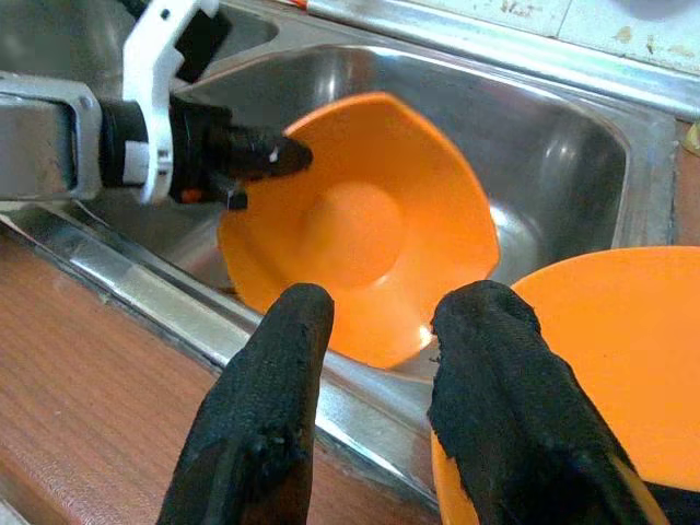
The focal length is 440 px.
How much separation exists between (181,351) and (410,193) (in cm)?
22.7

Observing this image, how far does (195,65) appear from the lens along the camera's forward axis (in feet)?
0.764

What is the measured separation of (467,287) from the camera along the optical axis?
0.101 m

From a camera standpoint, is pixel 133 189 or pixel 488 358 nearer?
pixel 488 358

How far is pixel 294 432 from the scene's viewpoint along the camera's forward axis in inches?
2.40

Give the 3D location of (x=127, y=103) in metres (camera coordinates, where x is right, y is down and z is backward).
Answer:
(-0.115, -0.082, -0.229)

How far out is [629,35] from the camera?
429 mm

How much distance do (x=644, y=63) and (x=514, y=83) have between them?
131 millimetres

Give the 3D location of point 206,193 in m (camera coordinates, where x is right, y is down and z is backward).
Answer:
(-0.083, -0.039, -0.258)

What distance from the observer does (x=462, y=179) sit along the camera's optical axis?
12.81 inches

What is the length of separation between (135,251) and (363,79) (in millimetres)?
352

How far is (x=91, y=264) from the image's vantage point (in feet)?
0.694

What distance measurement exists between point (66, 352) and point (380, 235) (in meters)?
0.239

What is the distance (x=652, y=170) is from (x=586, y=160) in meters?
0.066

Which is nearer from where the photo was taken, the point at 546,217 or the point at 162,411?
the point at 162,411

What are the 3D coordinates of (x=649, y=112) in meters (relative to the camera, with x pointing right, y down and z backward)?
(0.275, -0.134, -0.396)

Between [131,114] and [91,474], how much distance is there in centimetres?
16.9

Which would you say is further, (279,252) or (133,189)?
(279,252)

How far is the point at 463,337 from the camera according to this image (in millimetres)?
86

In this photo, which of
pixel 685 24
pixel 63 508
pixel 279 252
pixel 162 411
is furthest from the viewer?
pixel 685 24

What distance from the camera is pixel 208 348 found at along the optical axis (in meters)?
0.181

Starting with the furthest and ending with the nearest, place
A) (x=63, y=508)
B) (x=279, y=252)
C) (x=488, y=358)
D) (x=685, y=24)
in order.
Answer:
(x=685, y=24) > (x=279, y=252) > (x=63, y=508) > (x=488, y=358)

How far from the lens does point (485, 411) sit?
72mm
